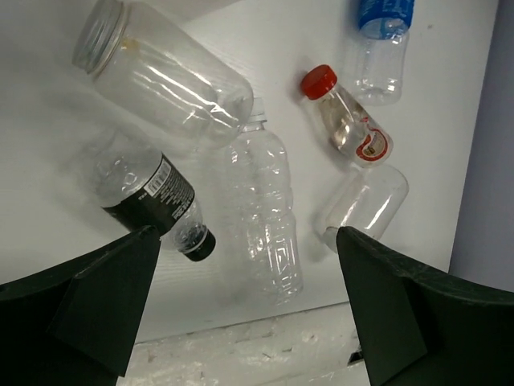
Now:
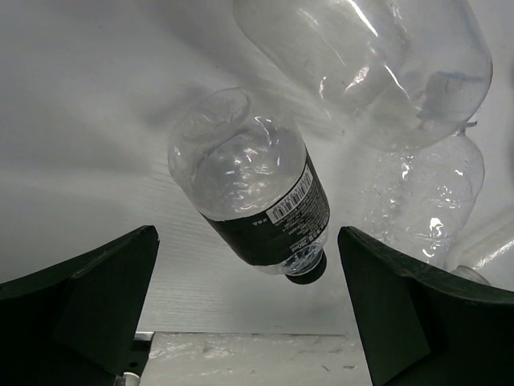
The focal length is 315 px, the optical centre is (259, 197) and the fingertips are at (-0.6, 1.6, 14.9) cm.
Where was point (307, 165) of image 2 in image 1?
[164, 159]
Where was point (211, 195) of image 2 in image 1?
[105, 192]
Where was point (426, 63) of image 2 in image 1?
[228, 96]
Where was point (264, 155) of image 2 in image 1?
[131, 160]
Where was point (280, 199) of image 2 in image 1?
[150, 178]
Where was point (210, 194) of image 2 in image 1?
[104, 191]
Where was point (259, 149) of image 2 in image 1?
[127, 158]
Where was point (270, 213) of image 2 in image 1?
[147, 188]
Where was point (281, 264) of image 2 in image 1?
[172, 232]
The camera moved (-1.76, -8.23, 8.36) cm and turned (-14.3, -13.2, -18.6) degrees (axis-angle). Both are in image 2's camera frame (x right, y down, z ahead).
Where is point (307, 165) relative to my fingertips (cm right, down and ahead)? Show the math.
Match in image 1: (164, 159)
Lens distortion: small
With the camera's turn undone = (164, 159) rotated by (14.3, 13.2, 18.6) degrees = (265, 61)
Disparity in y = 61 − 165 = -104 px
Pixels from centre = 61 − 197 = -136 px
Depth = (focal length × move down − pixels from centre × move ahead) / disparity = (315 × (-8.23) − (-136) × 8.36) / (-104) = (-2592.45 − (-1136.96)) / (-104) = -1455.49 / (-104) = 14.0 cm
Right of the camera = (x − centre x) × depth / focal length = (307 − 259) × 14.0 / 315 = 2.1 cm
Down from the camera = (y − centre y) × depth / focal length = (165 − 197) × 14.0 / 315 = -1.4 cm
From the fingertips = (right, down, depth) − fingertips = (2.1, -1.4, 14.0) − (-0.6, 1.6, 14.9) = (2.7, -3.0, -0.9) cm
Between the fingers? no
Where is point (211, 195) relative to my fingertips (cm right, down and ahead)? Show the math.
Match in image 1: (105, 192)
Lens distortion: small
With the camera's turn undone = (105, 192) rotated by (14.3, 13.2, 18.6) degrees = (202, 79)
Disparity in y = 79 − 195 = -116 px
Pixels from centre = 79 − 197 = -118 px
Depth = (focal length × move down − pixels from centre × move ahead) / disparity = (315 × (-8.23) − (-118) × 8.36) / (-116) = (-2592.45 − (-986.48)) / (-116) = -1605.97 / (-116) = 13.8 cm
Right of the camera = (x − centre x) × depth / focal length = (211 − 259) × 13.8 / 315 = -2.1 cm
Down from the camera = (y − centre y) × depth / focal length = (195 − 197) × 13.8 / 315 = -0.1 cm
From the fingertips = (right, down, depth) − fingertips = (-2.1, -0.1, 13.8) − (-0.6, 1.6, 14.9) = (-1.5, -1.7, -1.1) cm
Between the fingers? no
